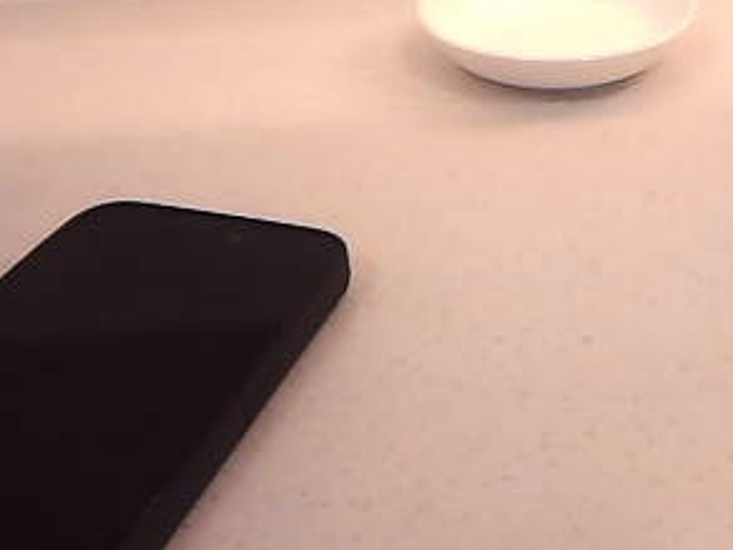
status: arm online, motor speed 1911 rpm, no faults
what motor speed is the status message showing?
the motor speed is 1911 rpm.

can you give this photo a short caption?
black phone and white dish on a pale surface

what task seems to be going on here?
not clear, maybe reaching for something on the table

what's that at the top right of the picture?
a shallow white dish

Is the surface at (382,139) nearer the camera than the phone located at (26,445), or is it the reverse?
the phone located at (26,445)

